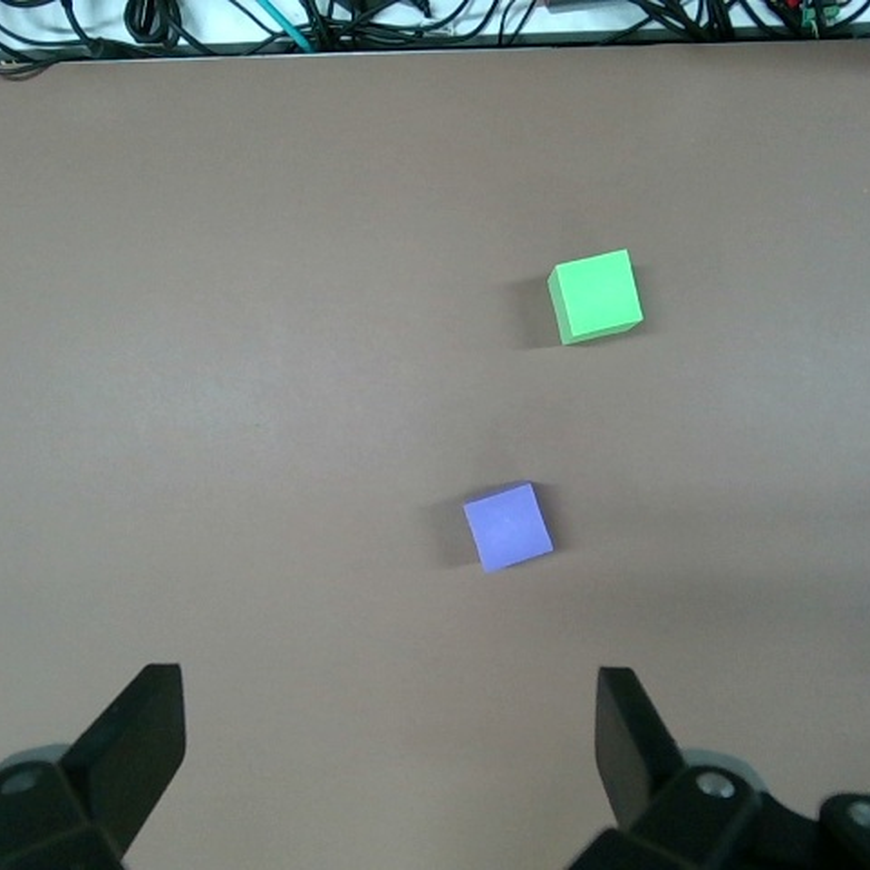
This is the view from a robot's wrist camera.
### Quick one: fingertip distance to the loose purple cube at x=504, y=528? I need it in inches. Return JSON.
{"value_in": 16.8}

